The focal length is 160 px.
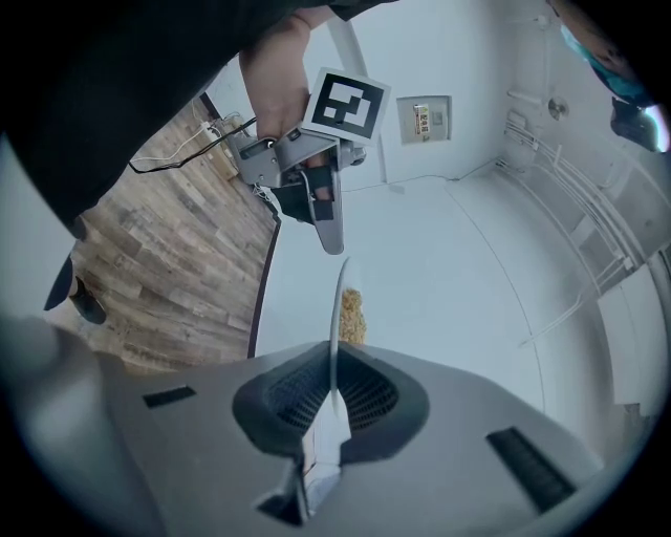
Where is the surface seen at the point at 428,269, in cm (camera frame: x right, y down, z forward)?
(69.0, 2.0, 108.4)

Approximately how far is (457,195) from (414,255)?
96.6cm

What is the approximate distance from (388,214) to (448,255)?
670 mm

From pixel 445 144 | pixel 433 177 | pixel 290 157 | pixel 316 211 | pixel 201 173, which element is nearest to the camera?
pixel 290 157

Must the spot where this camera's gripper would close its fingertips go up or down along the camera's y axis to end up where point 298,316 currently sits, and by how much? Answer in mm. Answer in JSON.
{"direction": "down", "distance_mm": 342}

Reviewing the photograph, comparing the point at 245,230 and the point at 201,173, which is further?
the point at 245,230

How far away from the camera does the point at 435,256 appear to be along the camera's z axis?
111.6cm

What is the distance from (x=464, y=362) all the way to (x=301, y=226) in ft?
6.196

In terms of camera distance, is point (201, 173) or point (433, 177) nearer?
point (201, 173)

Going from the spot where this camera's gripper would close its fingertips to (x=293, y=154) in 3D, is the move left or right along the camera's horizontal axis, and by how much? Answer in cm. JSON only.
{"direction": "left", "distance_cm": 3.2}

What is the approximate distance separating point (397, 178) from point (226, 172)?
67.20 inches

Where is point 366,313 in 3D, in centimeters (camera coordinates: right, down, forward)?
(21.2, 32.4, 106.1)

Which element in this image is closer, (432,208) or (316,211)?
(316,211)

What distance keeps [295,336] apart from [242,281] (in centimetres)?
65.4

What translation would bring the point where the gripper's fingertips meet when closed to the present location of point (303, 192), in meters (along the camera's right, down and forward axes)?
(-0.036, -0.151, 0.090)

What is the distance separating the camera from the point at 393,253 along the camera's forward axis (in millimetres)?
1229

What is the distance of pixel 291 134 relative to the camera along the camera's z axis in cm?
11.5

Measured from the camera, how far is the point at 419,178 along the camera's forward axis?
1.545 m

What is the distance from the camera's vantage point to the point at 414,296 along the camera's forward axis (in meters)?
1.020

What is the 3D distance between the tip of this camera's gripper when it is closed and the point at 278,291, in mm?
1387

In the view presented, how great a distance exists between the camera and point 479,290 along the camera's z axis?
88.0 centimetres

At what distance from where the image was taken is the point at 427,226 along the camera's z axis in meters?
1.278

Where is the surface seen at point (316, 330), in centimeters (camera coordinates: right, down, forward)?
(-14.3, 47.2, 110.5)

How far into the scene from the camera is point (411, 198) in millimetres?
1499

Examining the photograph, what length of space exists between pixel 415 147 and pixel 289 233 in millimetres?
1613

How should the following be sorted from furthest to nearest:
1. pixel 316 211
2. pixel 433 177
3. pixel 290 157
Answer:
pixel 433 177 > pixel 316 211 > pixel 290 157

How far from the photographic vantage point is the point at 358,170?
145.6cm
